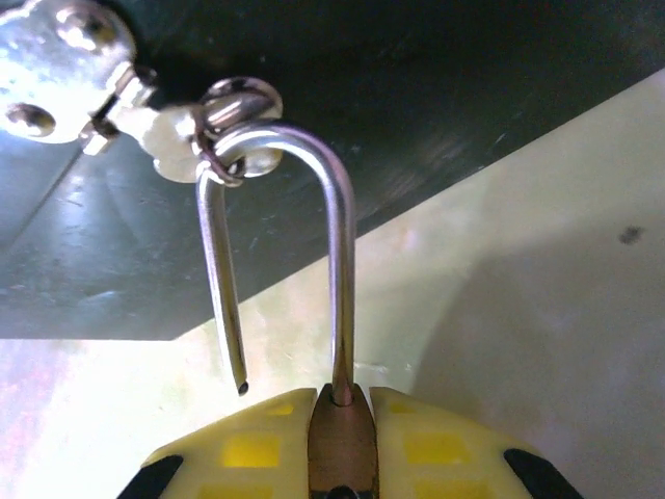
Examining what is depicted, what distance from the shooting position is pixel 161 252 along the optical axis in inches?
3.84

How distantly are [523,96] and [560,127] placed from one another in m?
0.02

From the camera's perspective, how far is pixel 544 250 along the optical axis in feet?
0.27

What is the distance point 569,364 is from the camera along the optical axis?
0.248 feet

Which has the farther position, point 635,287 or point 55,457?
point 55,457

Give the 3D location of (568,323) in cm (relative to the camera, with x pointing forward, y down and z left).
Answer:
(7.7, 1.4, -4.5)

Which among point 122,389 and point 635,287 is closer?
point 635,287

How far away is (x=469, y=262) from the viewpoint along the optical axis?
9.1 centimetres

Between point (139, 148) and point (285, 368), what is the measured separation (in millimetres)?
78

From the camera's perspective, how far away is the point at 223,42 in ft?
0.17

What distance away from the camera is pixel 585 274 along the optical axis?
0.08 m

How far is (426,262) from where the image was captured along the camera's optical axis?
0.10 meters

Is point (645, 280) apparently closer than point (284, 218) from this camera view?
Yes

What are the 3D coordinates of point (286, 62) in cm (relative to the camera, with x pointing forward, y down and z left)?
(5.8, -2.7, 0.7)

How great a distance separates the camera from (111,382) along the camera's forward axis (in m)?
0.19

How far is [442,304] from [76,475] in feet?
0.69

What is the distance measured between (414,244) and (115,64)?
7.2cm
